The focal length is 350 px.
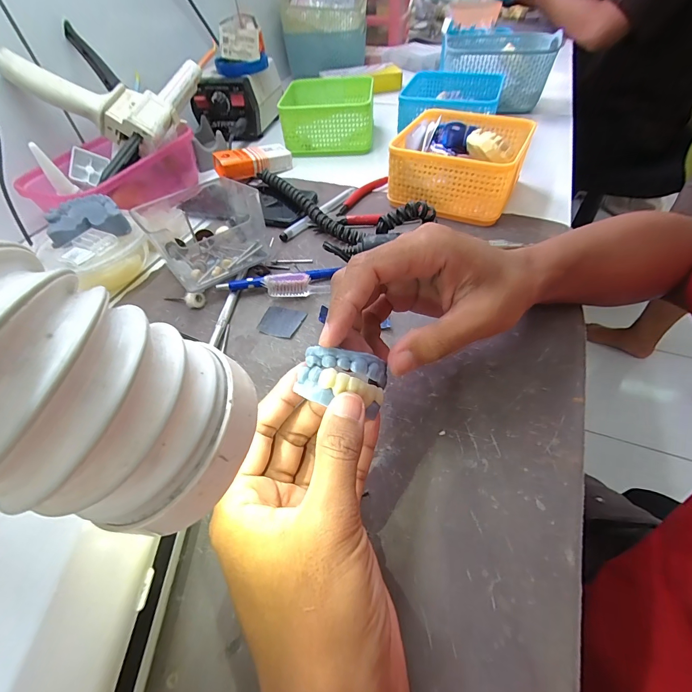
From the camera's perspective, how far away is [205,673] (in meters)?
0.160

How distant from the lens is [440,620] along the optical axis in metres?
0.168

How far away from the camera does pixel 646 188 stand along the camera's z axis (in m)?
1.057

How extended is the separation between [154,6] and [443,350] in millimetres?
666

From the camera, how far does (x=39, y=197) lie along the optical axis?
0.359 meters

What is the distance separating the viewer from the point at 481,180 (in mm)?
340

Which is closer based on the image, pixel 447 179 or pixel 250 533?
pixel 250 533

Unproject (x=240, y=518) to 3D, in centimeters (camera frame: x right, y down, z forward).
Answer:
(-4.4, 7.3, 14.6)

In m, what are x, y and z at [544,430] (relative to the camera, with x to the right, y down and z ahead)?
(0.128, 0.054, 0.224)

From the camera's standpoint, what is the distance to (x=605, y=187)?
1075 mm

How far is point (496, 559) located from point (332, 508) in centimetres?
11.0

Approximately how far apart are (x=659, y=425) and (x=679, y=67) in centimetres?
100.8

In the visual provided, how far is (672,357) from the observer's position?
1.092m

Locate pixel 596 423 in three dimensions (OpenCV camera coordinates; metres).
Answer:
(0.874, 0.271, 1.214)

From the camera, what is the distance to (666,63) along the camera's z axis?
84.1 cm

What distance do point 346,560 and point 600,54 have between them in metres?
1.184

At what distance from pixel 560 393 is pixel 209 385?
0.765ft

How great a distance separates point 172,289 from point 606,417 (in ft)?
4.615

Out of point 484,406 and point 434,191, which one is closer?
point 484,406

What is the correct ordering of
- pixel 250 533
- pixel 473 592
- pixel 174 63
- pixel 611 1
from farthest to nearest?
pixel 611 1, pixel 174 63, pixel 473 592, pixel 250 533

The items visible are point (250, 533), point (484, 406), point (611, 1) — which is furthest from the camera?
point (611, 1)

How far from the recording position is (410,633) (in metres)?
0.165

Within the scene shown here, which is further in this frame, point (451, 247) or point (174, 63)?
point (174, 63)
